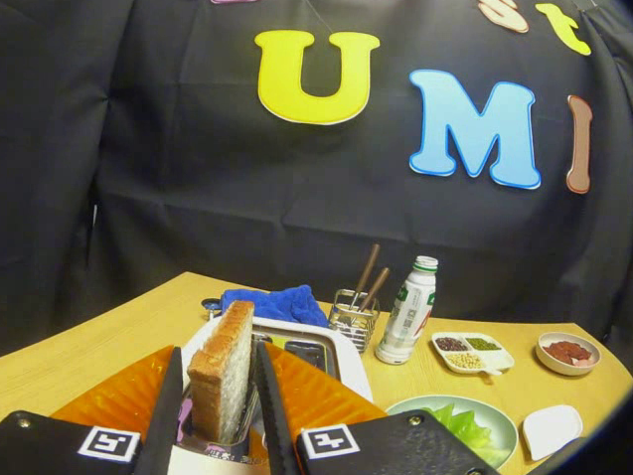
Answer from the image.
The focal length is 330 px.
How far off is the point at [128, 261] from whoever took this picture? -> Maybe 78.0 centimetres.
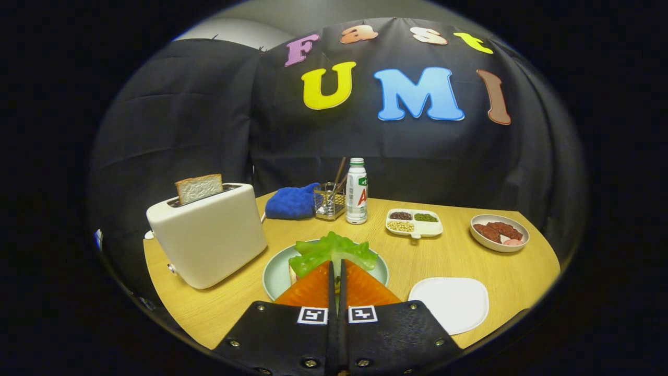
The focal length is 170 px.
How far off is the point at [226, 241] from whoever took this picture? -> Maybe 23.8 centimetres.
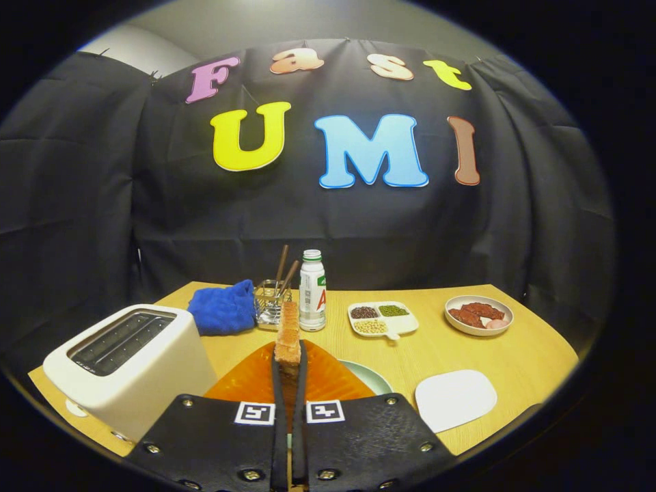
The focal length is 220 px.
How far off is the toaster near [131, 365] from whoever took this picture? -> Maybe 10.3 centimetres.
